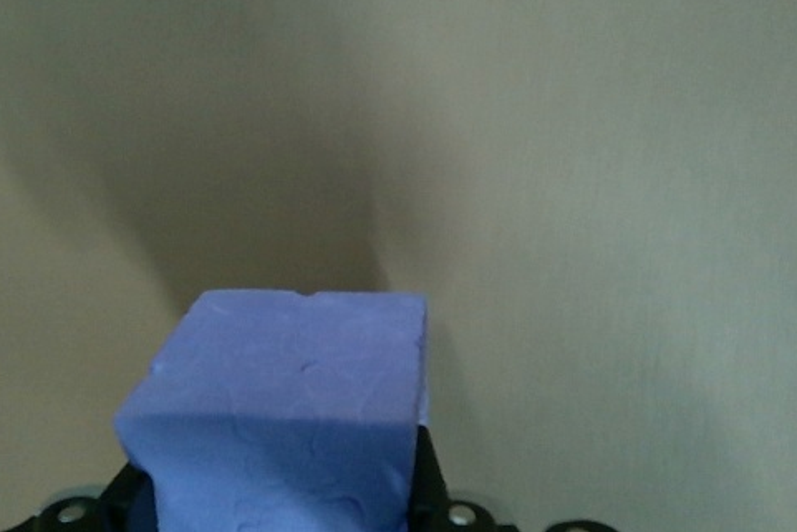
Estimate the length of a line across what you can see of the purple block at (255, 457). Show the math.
Physical size ≈ 5.5 cm
Edge pixels: (130, 457), (413, 457)
Size in pixels = 413 - 130 = 283 px
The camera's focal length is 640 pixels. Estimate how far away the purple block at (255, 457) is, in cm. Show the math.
Distance from the camera = focal length * physical size / size in pixels = 640 * 5.5 / 283 = 12.4 cm
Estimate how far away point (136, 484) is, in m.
0.128
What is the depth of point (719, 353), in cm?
19.1
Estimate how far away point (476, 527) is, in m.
0.111
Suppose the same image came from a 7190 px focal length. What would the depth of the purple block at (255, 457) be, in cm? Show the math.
Distance from the camera = focal length * physical size / size in pixels = 7190 * 5.5 / 283 = 139.7 cm
